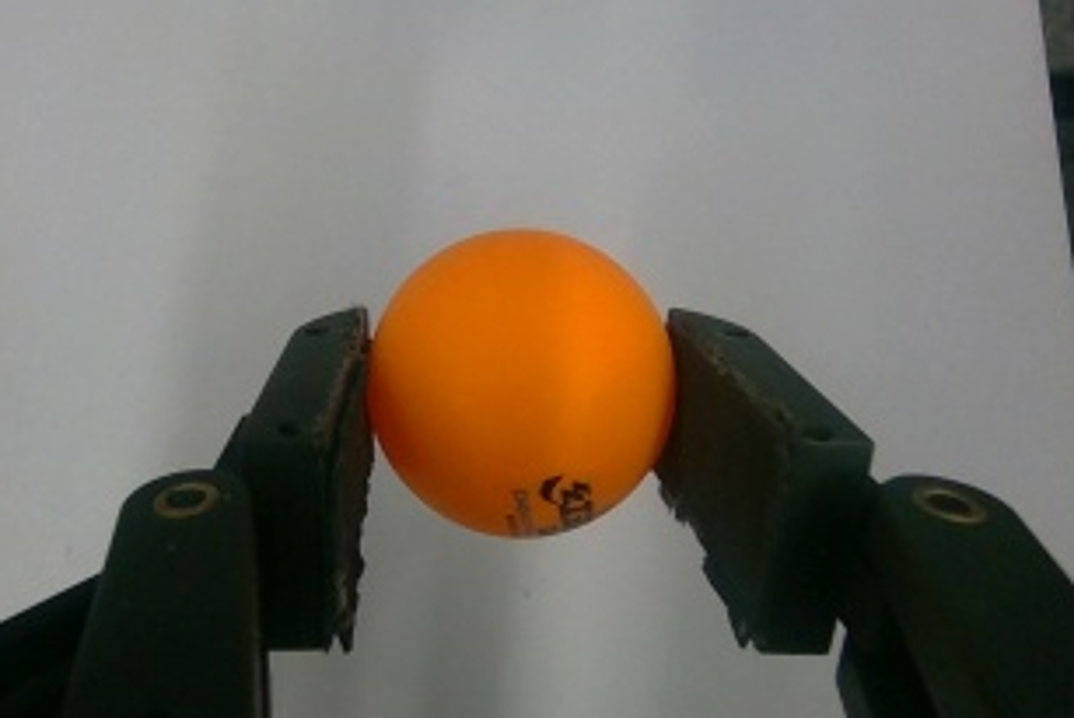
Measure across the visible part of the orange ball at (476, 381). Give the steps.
Real size: about 3.4 cm
Edges: (369, 381), (673, 381)
Apparent size = 673 - 369 = 304 px
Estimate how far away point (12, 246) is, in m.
0.241
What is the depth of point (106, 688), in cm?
4.7
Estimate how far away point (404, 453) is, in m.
0.084
